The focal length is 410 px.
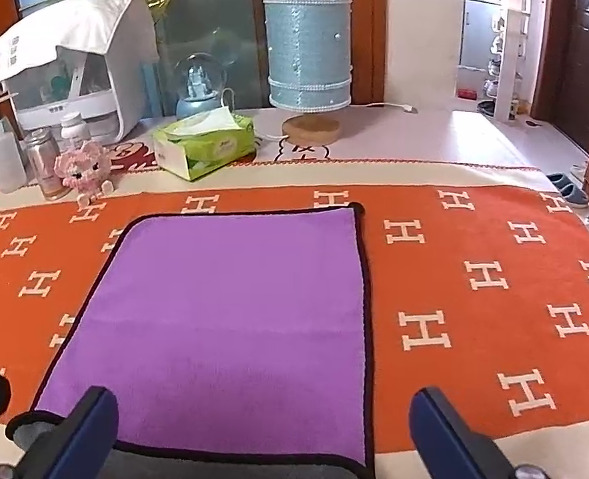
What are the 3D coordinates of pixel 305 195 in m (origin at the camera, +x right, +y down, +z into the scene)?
(0.015, -0.059, 0.545)

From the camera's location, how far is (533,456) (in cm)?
25.1

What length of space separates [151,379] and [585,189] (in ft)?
7.905

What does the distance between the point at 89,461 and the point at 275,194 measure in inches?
18.77

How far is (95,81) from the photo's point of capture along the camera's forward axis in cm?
64.9

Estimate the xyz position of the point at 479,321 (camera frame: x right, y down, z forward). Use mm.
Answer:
(183, 77, 366)

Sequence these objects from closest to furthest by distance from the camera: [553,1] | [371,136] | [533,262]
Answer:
[533,262]
[371,136]
[553,1]

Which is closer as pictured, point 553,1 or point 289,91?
point 289,91

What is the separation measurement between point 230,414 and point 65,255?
320 mm

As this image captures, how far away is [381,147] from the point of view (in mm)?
659

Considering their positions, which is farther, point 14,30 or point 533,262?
point 14,30

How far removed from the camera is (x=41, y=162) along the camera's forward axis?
0.540 m

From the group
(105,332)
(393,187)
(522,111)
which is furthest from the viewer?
(522,111)

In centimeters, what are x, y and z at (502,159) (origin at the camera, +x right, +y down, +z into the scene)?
(35.9, -14.3, 63.3)

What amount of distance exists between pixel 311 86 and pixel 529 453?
0.545 meters

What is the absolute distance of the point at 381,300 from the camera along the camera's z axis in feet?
1.286

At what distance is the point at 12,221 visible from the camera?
0.541 metres

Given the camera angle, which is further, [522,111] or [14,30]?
[522,111]

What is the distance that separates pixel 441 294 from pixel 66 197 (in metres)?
0.561

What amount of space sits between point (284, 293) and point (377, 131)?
0.434 metres

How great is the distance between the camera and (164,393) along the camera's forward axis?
1.016ft

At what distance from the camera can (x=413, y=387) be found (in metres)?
0.314

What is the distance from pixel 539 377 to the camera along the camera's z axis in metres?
0.310
